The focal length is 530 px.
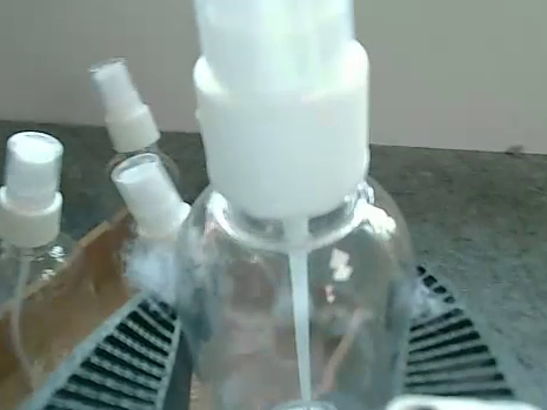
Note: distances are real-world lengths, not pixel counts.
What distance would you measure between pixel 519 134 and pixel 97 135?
35.5cm

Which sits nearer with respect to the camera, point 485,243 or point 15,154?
point 15,154

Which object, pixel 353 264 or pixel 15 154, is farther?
pixel 15 154

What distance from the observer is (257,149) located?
2.79 inches

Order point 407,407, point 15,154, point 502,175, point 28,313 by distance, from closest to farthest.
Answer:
point 407,407 → point 15,154 → point 28,313 → point 502,175

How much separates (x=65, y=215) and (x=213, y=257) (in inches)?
12.36

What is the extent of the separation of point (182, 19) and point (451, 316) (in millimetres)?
353

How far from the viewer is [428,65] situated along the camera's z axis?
0.41 meters

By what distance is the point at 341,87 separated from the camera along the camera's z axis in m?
0.07

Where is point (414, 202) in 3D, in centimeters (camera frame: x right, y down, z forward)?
(10.5, -0.2, 40.1)

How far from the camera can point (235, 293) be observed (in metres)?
0.08

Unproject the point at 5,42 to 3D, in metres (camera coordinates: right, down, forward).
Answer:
(-0.208, -0.126, 0.404)

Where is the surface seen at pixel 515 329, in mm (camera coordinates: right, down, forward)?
(142, 73, 321)

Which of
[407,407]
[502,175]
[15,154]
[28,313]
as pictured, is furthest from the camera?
[502,175]

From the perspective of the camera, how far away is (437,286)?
0.318ft

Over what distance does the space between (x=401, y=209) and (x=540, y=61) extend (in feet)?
0.53

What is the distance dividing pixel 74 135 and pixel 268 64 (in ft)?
1.34

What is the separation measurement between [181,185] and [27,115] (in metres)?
0.16

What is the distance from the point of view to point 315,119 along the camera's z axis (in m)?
0.07

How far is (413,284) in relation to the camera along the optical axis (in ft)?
0.31

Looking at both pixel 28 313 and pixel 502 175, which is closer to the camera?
pixel 28 313

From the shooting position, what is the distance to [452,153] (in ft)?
1.47

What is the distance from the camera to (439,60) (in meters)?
0.41
